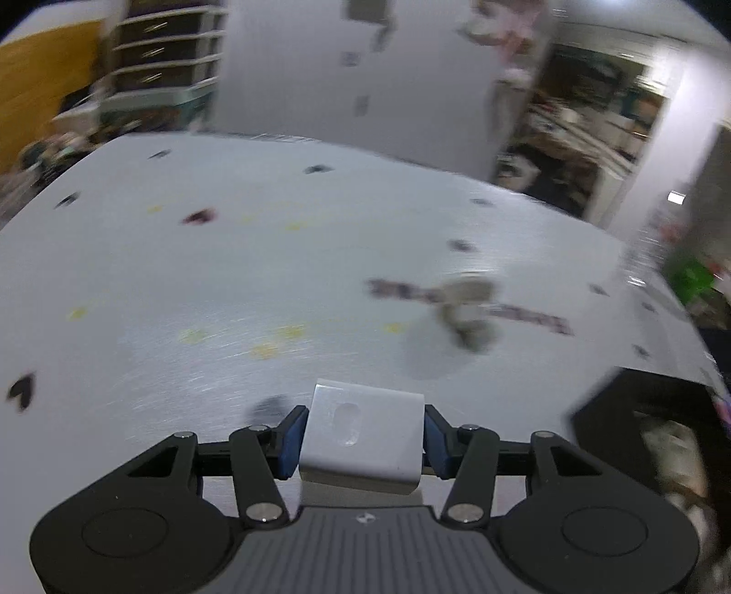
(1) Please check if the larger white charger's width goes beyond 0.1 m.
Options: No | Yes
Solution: No
